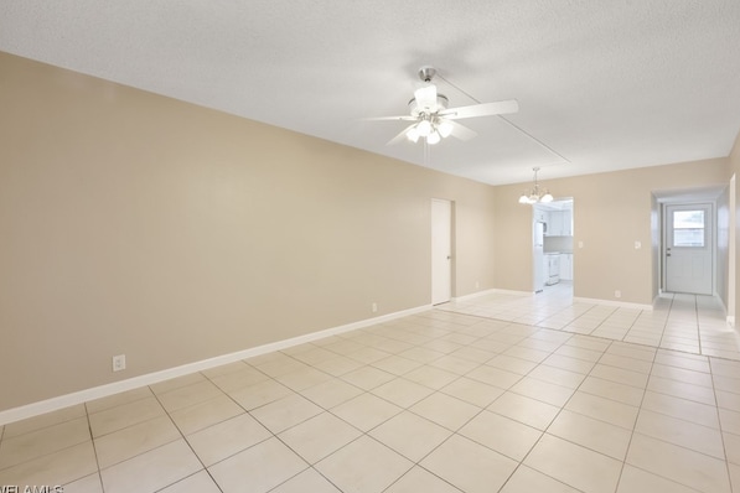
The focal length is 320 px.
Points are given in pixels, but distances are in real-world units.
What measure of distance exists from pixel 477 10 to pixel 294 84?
5.26ft

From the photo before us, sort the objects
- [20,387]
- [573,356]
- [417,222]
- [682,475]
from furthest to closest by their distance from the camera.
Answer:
[417,222] > [573,356] > [20,387] > [682,475]

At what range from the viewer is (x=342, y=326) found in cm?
450

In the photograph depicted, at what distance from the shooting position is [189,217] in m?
3.15

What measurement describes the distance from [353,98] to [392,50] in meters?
0.85

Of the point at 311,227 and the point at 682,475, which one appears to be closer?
the point at 682,475

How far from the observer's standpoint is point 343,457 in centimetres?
194

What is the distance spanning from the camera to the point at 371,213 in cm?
488

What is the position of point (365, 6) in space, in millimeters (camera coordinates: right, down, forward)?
(-28, -1415, 1840)

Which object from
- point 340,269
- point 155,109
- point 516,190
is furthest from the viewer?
point 516,190

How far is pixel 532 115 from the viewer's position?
3.40m

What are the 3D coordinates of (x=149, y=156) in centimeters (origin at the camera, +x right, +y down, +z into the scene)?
(-203, -83, 292)

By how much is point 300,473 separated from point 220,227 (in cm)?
246

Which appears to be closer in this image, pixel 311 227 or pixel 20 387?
pixel 20 387

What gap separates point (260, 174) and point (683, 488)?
13.5 feet

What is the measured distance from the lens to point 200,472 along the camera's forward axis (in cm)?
184

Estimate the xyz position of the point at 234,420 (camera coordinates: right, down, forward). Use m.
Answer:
(-0.99, 1.28, 2.36)

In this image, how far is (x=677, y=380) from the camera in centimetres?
287

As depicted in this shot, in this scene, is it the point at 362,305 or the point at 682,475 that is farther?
the point at 362,305

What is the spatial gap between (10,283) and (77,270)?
36 centimetres

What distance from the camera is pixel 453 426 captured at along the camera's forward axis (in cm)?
222

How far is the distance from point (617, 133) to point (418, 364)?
380 cm

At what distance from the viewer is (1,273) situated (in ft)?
7.58
